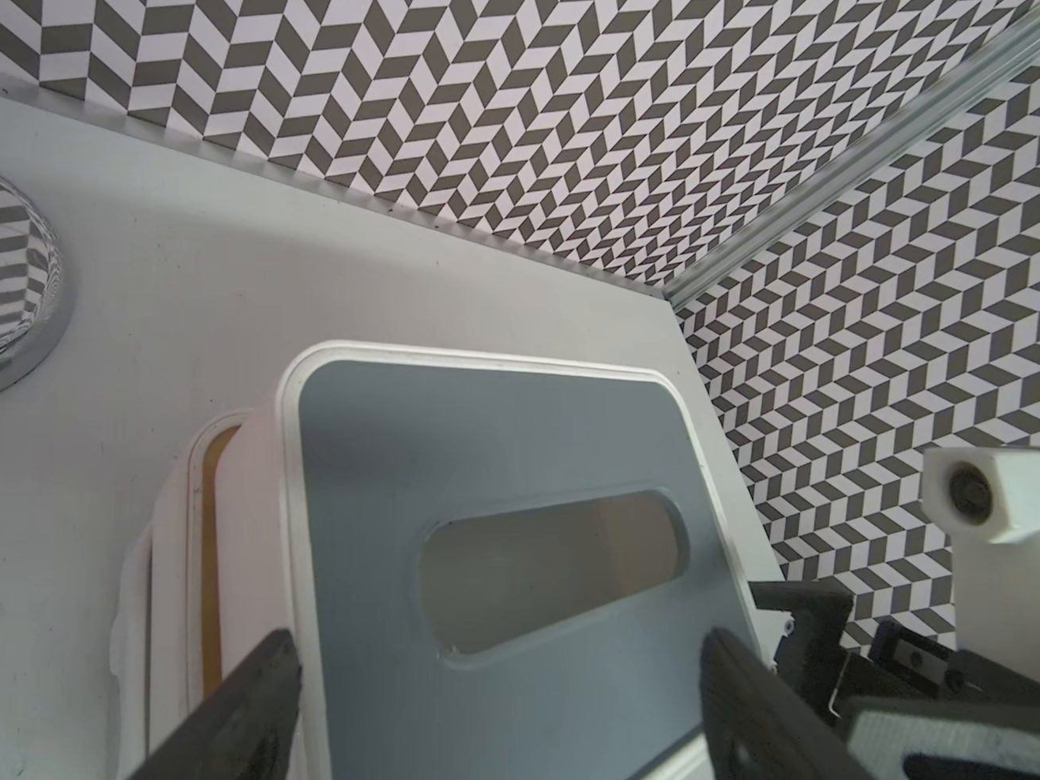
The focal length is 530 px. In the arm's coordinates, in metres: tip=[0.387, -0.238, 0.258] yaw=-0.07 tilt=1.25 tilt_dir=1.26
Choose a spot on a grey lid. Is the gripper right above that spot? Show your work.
Grey lid: at (429, 445)
Going straight down, the gripper lands at: (358, 675)
Error right in the picture ≈ 0.011 m
Error up in the picture ≈ 0.056 m
Picture right, in the arm's axes = (cos(yaw), sin(yaw)) = (cos(-0.07), sin(-0.07)) = (0.998, -0.070)
Picture up, in the arm's axes = (-sin(yaw), cos(yaw)) = (0.070, 0.998)
Move = error right × picture right + error up × picture up = 0.011 × (0.998, -0.070) + 0.056 × (0.070, 0.998) = (0.015, 0.055) m
Goal = tip + move = (0.387, -0.238) + (0.015, 0.055) = (0.402, -0.183) m
Length of the move = √(0.015² + 0.055²) = 0.057 m
Lined up (within 0.02 m)? 0.057 ≥ 0.02, so no
